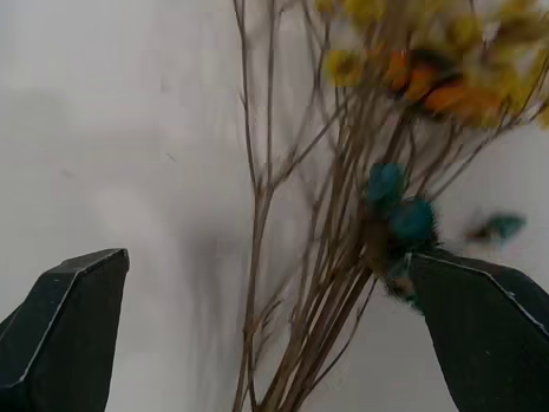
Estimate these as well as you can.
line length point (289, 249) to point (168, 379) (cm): 6.0
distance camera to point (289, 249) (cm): 16.7
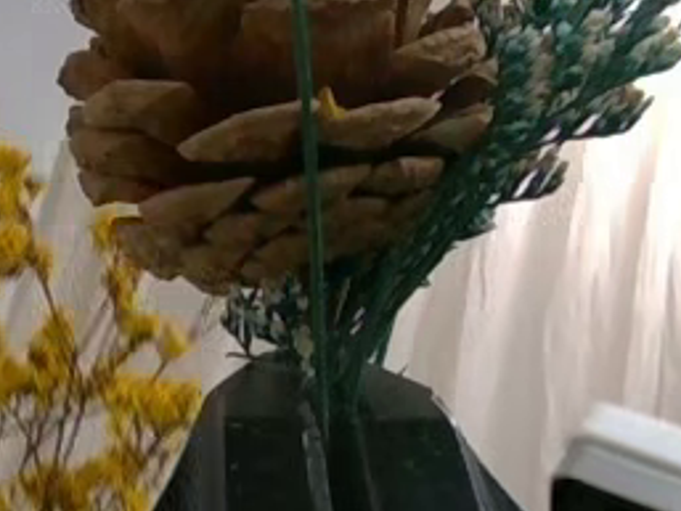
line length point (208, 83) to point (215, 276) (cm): 1.8
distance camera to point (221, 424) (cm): 7.9
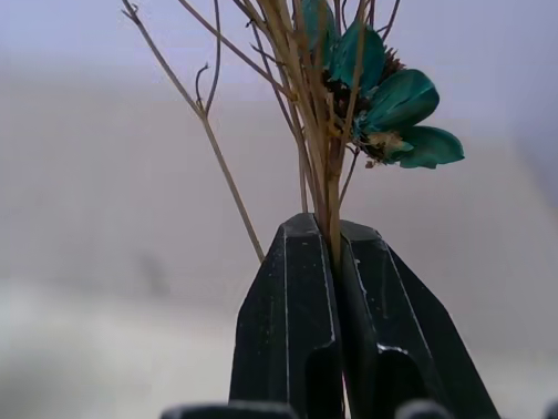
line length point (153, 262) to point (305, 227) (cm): 32.8
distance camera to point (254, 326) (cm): 6.4
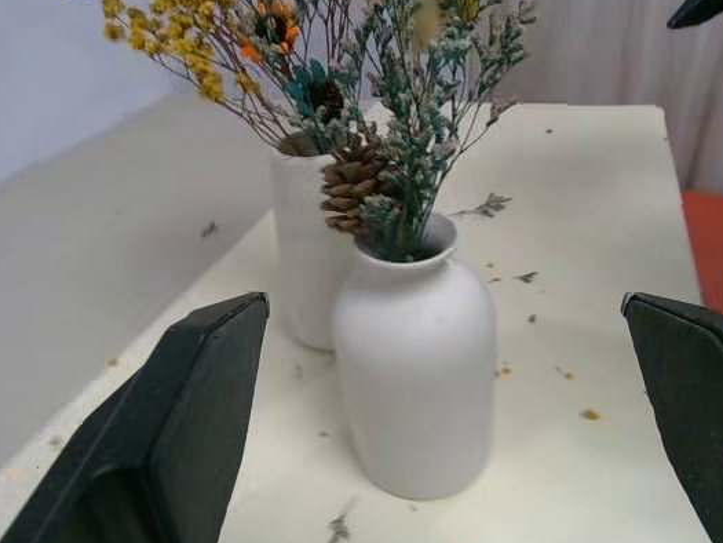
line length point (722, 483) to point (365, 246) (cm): 16.5
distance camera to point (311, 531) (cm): 26.6
